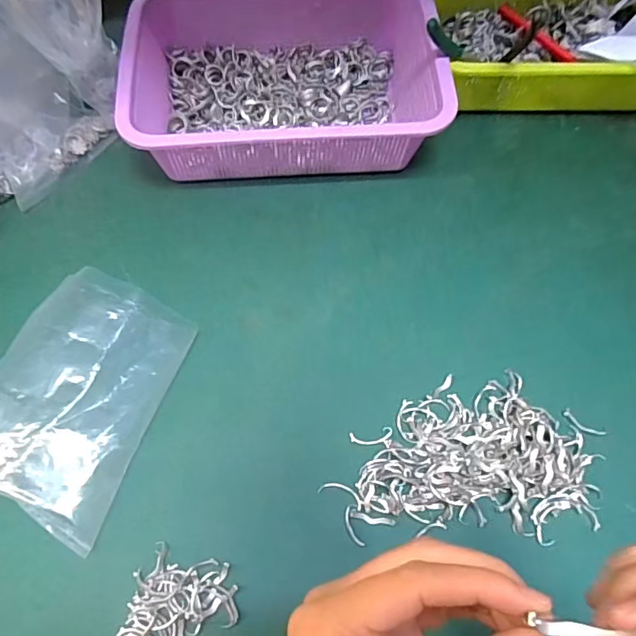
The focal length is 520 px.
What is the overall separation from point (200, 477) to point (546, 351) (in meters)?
0.306

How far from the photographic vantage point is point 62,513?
34.9 centimetres

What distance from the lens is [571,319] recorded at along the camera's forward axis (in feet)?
1.554

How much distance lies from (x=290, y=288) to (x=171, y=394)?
144mm

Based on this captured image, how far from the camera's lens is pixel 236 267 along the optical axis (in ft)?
1.596

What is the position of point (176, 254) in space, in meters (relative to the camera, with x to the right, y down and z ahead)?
(-0.134, -0.059, 0.488)

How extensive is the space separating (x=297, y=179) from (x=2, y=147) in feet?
0.956

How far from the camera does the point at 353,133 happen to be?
523mm

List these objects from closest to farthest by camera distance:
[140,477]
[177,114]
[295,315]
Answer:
[140,477]
[295,315]
[177,114]

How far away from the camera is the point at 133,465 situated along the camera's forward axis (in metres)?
0.379

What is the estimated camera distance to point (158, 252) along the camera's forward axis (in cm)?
48.9

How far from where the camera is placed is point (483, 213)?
1.736ft

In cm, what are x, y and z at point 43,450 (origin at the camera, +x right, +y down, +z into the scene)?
(-19.8, 9.5, 35.5)

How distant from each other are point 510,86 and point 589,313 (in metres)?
0.273

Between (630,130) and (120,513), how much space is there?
0.619 m

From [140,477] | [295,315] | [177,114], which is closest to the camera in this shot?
[140,477]

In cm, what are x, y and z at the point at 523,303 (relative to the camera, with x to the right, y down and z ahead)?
(18.1, -1.1, 47.7)

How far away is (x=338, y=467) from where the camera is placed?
39.3 cm

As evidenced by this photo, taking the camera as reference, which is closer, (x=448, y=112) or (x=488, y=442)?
(x=488, y=442)

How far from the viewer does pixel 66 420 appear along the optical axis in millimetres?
364

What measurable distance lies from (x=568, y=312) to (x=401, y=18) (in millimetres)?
355

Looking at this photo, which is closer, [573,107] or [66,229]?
[66,229]
